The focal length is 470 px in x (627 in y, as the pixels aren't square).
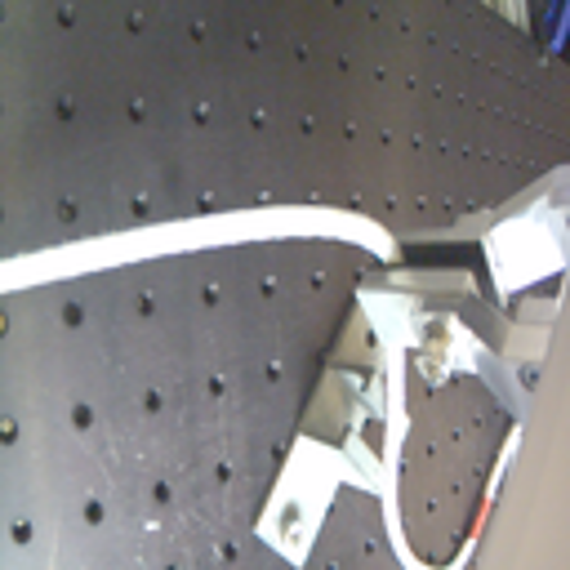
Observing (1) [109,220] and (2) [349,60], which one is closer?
(1) [109,220]

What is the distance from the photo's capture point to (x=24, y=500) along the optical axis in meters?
0.123

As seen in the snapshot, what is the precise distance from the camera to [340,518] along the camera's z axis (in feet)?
0.643

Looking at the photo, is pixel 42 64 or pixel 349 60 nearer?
pixel 42 64

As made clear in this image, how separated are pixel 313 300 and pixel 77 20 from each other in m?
0.120

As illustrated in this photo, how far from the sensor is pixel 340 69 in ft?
0.679

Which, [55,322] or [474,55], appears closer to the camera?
[55,322]

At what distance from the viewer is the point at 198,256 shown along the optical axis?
0.526 ft

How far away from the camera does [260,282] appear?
0.575ft

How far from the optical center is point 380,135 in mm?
216

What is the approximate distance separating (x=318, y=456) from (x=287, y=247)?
2.56 inches

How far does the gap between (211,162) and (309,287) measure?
0.055 meters

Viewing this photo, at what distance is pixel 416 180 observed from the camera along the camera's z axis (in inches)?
9.09

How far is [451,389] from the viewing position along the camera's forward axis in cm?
24.6

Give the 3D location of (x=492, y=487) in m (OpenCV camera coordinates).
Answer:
(0.135, 0.098, 0.269)

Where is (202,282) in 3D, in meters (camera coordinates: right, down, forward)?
(-0.027, 0.000, 0.161)

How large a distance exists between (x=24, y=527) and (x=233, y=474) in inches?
2.96

